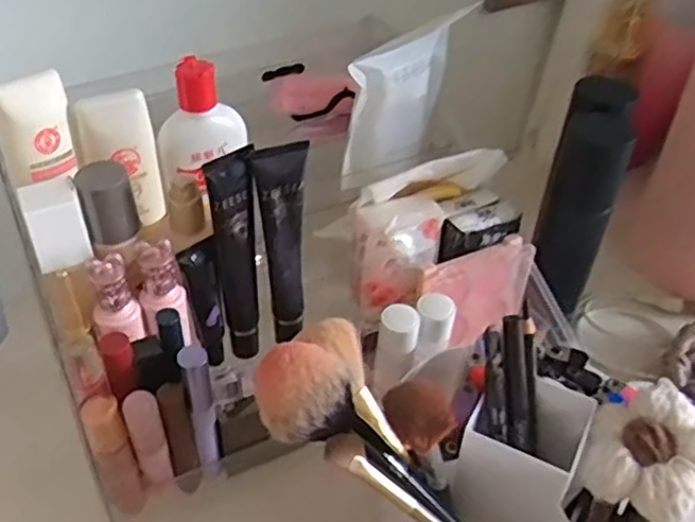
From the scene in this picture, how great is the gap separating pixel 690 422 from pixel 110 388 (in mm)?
281

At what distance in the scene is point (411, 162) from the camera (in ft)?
1.670

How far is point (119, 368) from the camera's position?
0.342 metres

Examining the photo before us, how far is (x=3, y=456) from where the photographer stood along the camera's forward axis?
1.563ft

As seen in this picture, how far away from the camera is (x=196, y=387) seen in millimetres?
355

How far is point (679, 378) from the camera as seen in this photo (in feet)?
1.681

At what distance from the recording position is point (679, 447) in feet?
1.157

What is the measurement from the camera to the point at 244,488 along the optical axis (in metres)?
0.416

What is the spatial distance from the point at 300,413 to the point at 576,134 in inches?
10.18

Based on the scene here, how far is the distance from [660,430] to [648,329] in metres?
0.233

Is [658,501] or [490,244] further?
[490,244]

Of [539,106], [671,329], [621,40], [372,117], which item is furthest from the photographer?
[539,106]

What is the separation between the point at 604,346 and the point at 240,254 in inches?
11.56

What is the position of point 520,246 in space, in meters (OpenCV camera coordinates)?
(0.109, -0.009, 0.473)

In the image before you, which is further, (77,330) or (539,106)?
(539,106)

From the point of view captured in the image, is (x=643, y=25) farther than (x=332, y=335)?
Yes

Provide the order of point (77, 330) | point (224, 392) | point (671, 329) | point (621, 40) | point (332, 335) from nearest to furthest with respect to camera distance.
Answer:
point (332, 335) < point (77, 330) < point (224, 392) < point (671, 329) < point (621, 40)

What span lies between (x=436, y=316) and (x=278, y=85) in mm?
200

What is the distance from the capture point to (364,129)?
0.479m

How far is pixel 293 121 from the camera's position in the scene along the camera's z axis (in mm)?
512

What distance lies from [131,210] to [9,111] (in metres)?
0.083

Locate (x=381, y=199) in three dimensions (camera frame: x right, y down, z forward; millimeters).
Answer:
(19, -39, 453)

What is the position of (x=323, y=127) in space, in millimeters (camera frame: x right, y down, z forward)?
(-20, -97, 511)
